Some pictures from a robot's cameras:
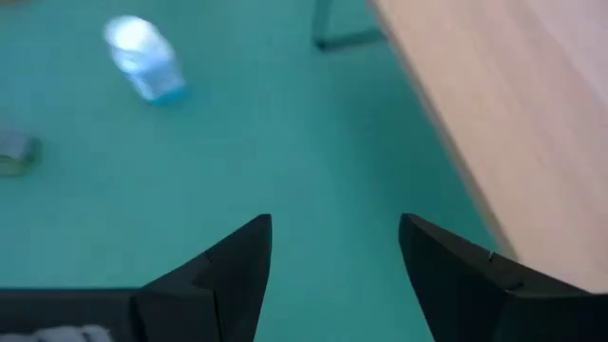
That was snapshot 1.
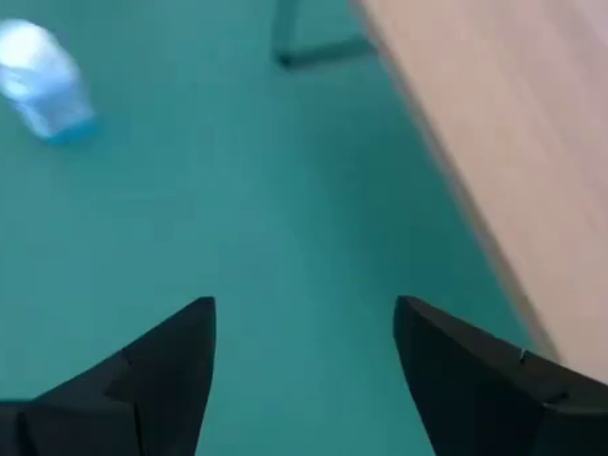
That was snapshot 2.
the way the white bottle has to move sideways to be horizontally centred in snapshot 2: right.
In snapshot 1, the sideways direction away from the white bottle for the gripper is right.
